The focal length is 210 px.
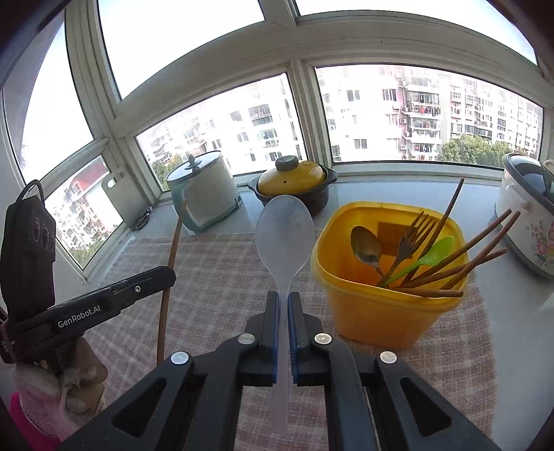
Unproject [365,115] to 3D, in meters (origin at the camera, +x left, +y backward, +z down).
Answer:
(-0.223, -0.451, -0.328)

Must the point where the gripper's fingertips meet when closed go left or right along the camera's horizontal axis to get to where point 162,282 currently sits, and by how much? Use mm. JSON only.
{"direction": "left", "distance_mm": 97}

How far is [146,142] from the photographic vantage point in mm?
648

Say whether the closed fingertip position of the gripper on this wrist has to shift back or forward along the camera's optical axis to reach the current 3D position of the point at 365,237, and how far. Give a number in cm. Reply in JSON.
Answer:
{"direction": "forward", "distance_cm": 10.8}

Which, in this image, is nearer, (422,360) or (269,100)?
(422,360)

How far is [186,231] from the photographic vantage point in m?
0.549

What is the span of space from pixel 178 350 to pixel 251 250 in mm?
238

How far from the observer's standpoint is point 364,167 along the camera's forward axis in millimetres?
536

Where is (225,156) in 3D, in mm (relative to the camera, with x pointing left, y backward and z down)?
(174, -641, -278)

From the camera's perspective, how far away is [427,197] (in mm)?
414

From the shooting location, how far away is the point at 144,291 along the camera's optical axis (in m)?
0.136

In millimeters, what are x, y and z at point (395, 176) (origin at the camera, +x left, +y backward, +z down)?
(-320, -503, -179)

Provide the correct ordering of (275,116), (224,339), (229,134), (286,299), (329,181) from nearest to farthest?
1. (286,299)
2. (224,339)
3. (329,181)
4. (275,116)
5. (229,134)

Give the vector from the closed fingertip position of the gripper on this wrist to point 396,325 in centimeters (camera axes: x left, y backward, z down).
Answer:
(-10.8, -3.6, 4.1)

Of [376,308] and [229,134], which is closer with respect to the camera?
[376,308]

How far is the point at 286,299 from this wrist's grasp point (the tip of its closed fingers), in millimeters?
13

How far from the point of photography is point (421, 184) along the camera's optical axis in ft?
1.501

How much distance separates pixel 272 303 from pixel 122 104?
0.841 metres

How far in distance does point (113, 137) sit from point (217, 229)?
62.1cm

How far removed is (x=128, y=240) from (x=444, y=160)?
3.539 ft

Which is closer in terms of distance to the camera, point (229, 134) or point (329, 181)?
point (329, 181)

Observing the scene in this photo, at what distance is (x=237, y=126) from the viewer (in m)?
0.558

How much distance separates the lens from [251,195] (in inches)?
23.94

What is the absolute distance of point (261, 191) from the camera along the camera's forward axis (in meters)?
0.440

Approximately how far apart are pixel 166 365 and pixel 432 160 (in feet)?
2.284

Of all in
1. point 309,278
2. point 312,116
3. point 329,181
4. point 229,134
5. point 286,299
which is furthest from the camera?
point 229,134

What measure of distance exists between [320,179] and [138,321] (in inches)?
18.96
